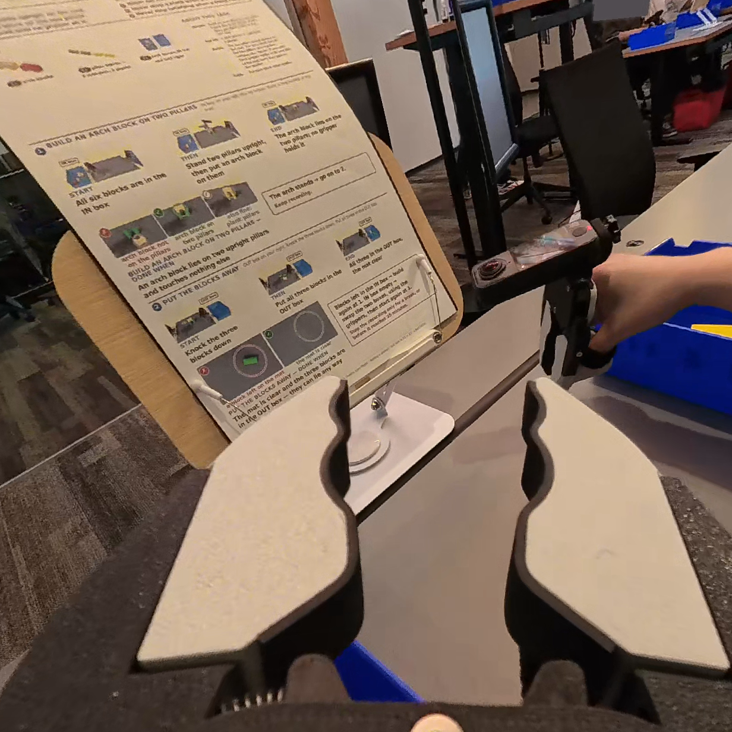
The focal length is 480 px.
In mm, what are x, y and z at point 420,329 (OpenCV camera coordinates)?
(65, -36, 525)

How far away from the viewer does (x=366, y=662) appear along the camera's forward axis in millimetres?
282

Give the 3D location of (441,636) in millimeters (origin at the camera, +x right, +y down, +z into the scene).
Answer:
(64, 227, 374)

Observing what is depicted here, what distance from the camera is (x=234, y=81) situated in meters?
0.49

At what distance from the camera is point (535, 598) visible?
6.4cm

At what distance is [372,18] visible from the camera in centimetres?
500.5

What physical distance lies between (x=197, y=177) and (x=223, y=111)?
74mm

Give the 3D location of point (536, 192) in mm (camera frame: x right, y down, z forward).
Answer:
(1186, -1153, 3231)

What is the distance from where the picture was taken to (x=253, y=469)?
0.10 m

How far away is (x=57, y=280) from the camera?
0.40 m

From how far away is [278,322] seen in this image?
0.46 metres

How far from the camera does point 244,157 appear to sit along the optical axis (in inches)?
18.59

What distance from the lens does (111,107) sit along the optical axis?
44.6cm

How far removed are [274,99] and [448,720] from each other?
541mm
